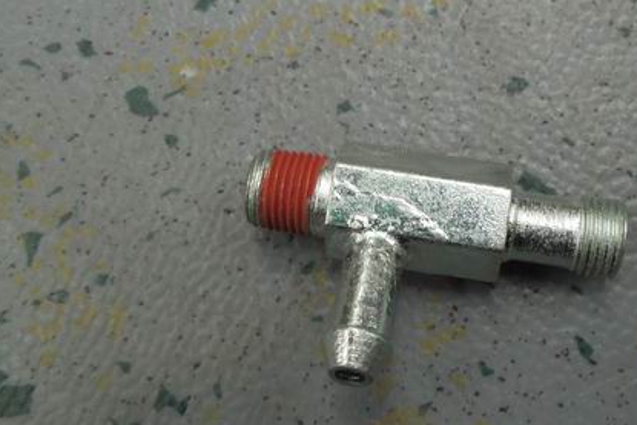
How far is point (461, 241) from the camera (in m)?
0.10
